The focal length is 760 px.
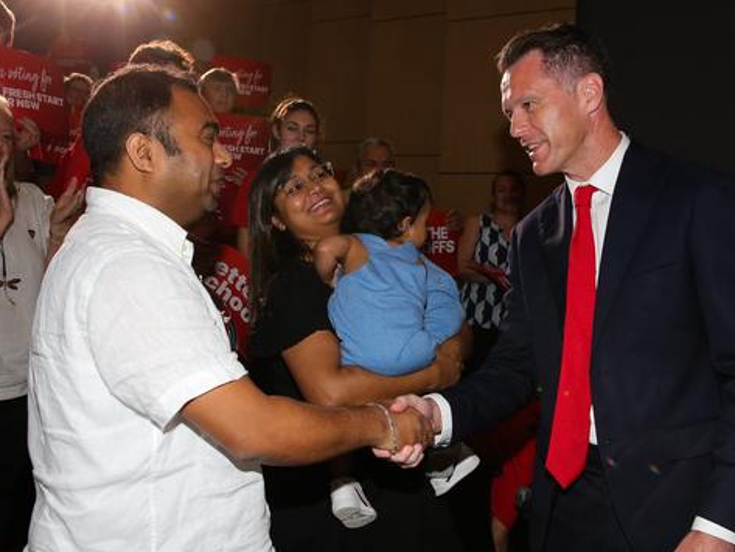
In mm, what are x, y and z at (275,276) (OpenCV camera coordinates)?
(-289, -1, 2382)

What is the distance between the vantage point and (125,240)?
1313mm

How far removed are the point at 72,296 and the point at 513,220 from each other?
4186mm

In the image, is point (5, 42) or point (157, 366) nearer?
point (157, 366)

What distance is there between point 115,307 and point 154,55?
7.06ft

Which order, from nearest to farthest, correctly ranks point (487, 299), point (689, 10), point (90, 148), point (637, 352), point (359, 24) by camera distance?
1. point (90, 148)
2. point (637, 352)
3. point (487, 299)
4. point (689, 10)
5. point (359, 24)

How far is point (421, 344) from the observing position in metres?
2.44

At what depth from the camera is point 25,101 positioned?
139 inches

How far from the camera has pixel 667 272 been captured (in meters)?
1.74

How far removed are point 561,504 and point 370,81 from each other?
6.36 meters

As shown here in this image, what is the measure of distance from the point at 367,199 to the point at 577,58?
1116mm

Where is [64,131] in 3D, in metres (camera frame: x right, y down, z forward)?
(-1.54, -0.74, 3.81)

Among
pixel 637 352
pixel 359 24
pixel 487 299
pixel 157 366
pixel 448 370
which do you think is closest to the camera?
pixel 157 366

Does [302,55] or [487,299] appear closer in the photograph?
[487,299]

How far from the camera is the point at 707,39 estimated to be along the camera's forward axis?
5.54 m

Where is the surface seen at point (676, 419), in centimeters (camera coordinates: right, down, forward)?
(69, 32, 174)

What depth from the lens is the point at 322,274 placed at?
2.49 m

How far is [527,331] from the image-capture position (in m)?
2.23

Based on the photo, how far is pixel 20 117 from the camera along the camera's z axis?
3.55m

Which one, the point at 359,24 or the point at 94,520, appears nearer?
the point at 94,520

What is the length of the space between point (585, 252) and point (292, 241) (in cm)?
112

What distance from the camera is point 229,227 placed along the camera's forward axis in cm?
432

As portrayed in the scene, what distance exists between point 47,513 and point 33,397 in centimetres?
22
